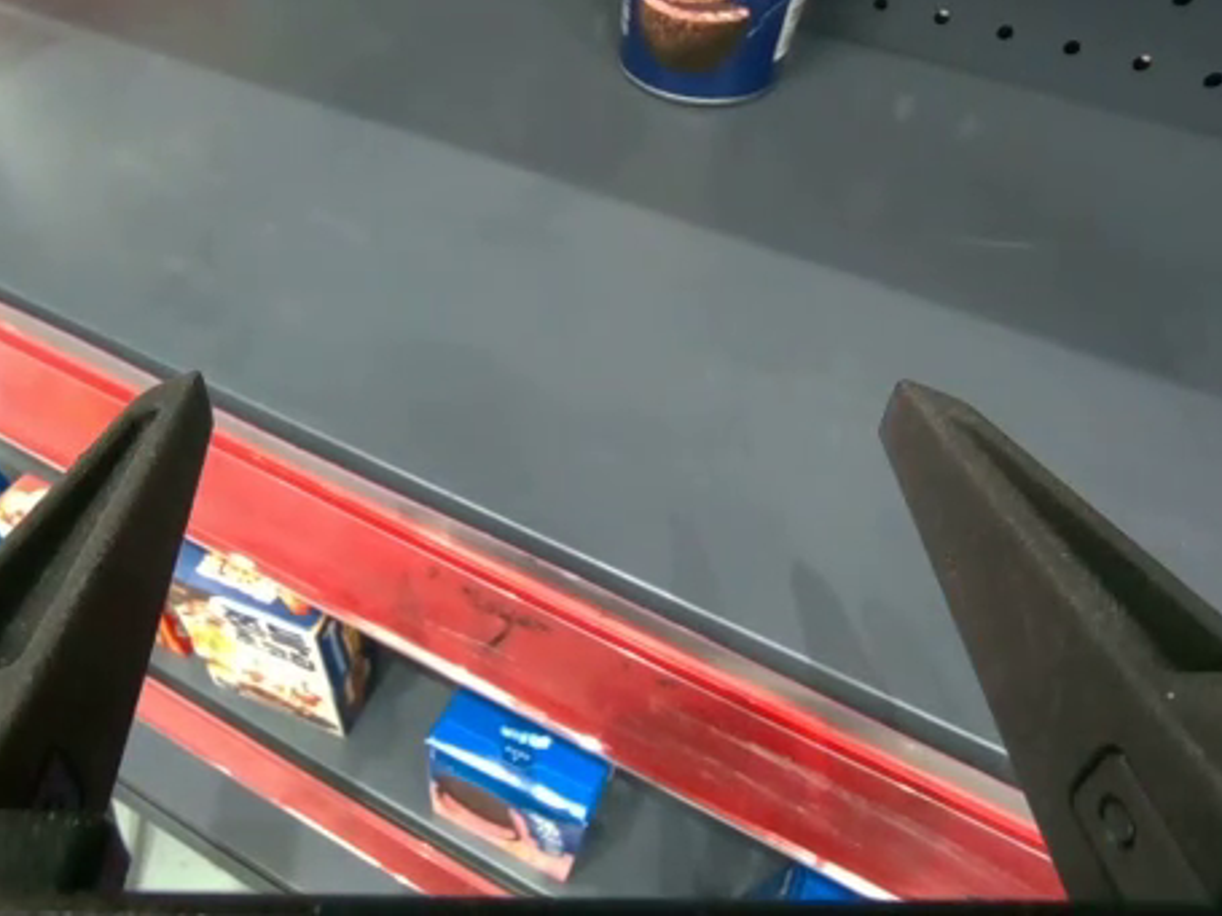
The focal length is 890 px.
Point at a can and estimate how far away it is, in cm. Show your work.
Position in the image: (713, 6)
Opposite edges: (621, 26), (796, 26)
Apparent size = 796 - 621 = 175 px
Physical size ≈ 7.0 cm
Distance = focal length · physical size / apparent size = 890 · 7.0 / 175 = 35.6 cm
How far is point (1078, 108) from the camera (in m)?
0.38
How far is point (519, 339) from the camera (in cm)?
29.5
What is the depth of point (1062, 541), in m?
0.09
